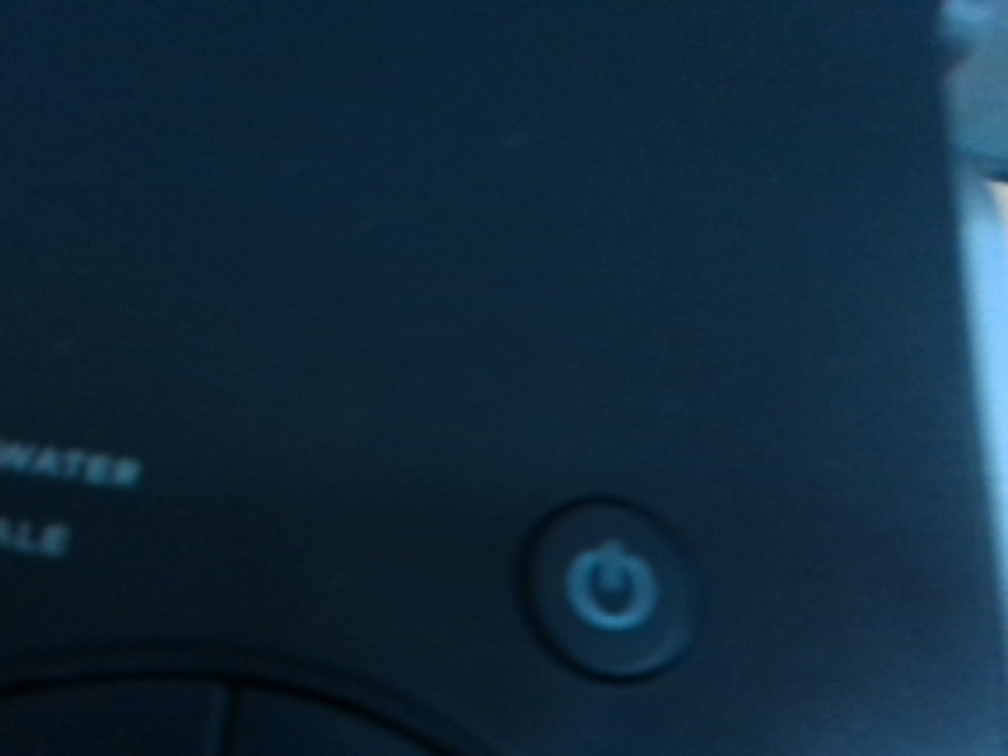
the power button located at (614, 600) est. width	1.1 centimeters
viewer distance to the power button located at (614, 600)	7.2 centimeters
